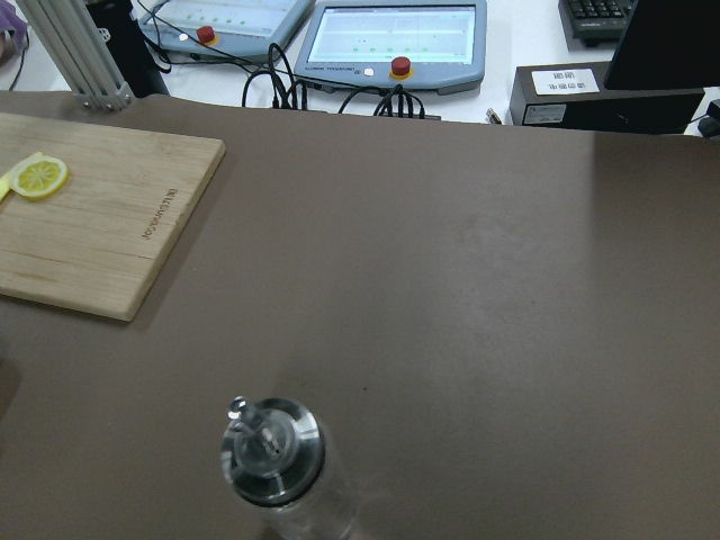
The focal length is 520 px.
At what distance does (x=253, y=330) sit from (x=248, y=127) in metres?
0.28

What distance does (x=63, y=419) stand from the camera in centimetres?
44.6

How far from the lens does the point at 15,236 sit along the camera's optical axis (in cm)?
54.7

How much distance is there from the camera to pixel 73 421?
1.457ft

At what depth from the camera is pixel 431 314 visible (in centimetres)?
47.4

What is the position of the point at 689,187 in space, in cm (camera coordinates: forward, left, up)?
(53.1, -33.5, 8.3)

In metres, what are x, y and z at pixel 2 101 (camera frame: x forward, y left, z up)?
(0.701, 0.486, 0.226)

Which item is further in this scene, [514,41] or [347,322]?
[514,41]

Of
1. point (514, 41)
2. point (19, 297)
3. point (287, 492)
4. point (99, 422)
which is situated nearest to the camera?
point (287, 492)

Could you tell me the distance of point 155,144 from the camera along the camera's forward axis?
60.7 centimetres

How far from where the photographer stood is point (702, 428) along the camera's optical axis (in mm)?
404

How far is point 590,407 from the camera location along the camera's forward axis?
1.373 ft

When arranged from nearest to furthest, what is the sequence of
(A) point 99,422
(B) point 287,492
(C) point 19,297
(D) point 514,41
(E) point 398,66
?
(B) point 287,492 < (A) point 99,422 < (C) point 19,297 < (E) point 398,66 < (D) point 514,41

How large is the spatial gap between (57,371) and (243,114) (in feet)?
1.18

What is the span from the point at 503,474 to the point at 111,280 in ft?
1.29

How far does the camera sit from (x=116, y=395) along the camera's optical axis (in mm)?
455

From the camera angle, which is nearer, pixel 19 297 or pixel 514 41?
pixel 19 297

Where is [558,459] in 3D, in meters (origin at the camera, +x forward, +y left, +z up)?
(0.398, -0.151, -0.147)

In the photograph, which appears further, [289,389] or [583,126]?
[583,126]

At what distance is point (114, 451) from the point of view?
42.7 centimetres

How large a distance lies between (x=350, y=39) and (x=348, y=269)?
1.650 ft

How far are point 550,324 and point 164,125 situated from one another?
19.82 inches

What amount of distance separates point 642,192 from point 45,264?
61.0 cm
